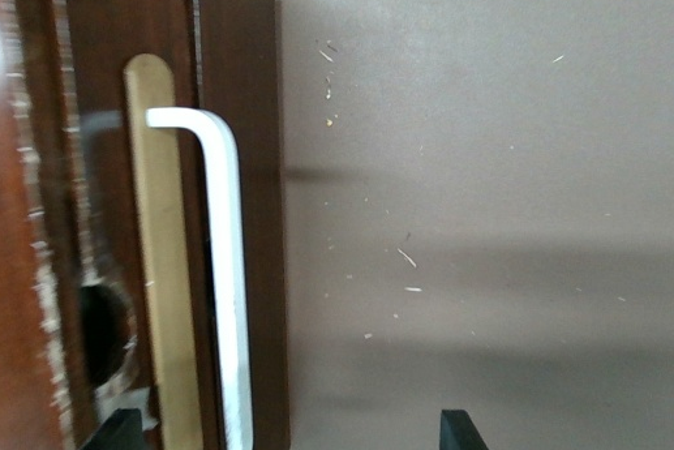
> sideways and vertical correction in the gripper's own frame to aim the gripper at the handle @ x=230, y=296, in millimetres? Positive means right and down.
[-27, -35]
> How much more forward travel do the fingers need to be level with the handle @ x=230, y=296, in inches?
1.6
